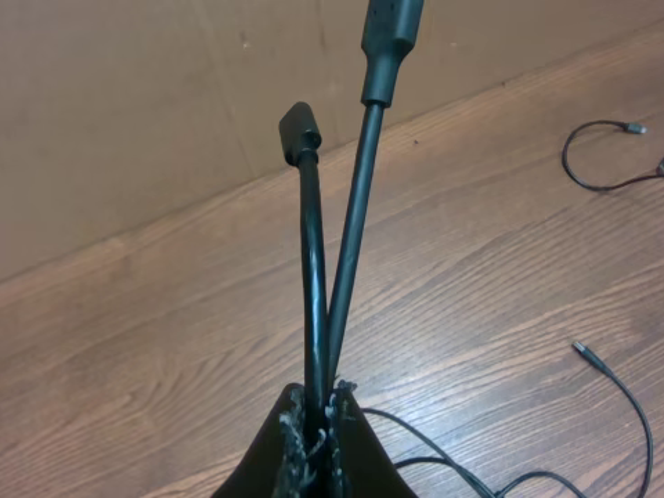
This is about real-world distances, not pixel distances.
How far do you reckon the point at (7, 198) is from the point at (386, 288)? 20.2 inches
How far do you reckon the point at (335, 448) is from the point at (426, 381)? 19.5 inches
How far do you reckon the point at (80, 183) is from the point at (6, 340)? 9.9 inches
Say which is more distant from the camera: the point at (386, 288) or the point at (335, 448). the point at (386, 288)
Please report the distance between the lens and the point at (7, 198). 22.7 inches
what is distance of the point at (80, 183) to the camera 23.7 inches
